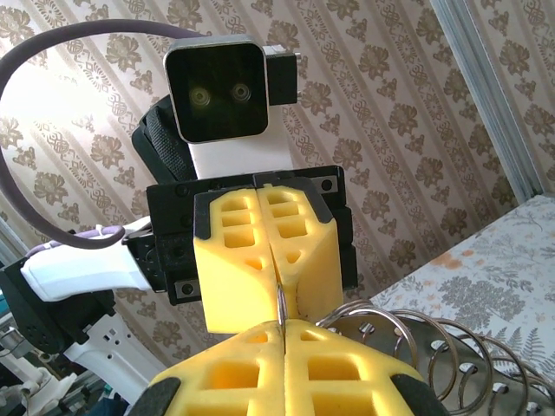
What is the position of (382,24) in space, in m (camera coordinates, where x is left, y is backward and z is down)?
(-0.212, -0.691, -0.377)

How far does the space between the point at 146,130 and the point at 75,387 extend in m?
1.344

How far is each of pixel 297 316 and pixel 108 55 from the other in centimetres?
72.8

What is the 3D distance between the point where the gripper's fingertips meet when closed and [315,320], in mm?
14

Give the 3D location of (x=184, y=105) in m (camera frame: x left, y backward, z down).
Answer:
(0.042, -0.148, -0.045)

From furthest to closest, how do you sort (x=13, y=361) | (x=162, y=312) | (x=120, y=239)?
(x=13, y=361)
(x=162, y=312)
(x=120, y=239)

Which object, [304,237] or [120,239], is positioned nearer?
[304,237]

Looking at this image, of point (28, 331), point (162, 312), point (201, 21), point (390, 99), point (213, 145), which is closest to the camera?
point (213, 145)

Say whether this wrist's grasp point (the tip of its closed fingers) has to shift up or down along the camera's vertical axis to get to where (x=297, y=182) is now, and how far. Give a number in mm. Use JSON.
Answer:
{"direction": "up", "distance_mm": 47}

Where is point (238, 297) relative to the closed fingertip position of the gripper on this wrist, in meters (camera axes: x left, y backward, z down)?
(0.014, -0.011, -0.008)

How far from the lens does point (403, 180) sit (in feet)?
2.507

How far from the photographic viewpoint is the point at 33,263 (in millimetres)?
370

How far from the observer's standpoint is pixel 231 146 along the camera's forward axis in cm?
17.3

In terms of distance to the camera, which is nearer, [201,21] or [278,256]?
[278,256]

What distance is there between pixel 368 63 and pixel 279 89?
24.63 inches

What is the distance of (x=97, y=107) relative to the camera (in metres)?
0.670

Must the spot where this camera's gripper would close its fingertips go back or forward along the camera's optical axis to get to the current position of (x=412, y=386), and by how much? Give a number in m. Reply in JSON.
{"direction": "back", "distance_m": 0.034}

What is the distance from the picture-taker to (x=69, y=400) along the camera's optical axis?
1.134 metres

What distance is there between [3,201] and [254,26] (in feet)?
2.037

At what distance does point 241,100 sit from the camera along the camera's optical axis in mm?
153

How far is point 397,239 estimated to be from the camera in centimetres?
79.2

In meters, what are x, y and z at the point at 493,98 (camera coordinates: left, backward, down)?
(-0.458, -0.717, -0.234)

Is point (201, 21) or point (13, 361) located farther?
point (13, 361)

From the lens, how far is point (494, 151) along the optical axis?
76.8 centimetres

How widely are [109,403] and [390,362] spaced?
957 mm

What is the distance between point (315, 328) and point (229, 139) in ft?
0.379

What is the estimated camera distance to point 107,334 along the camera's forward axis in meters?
0.429
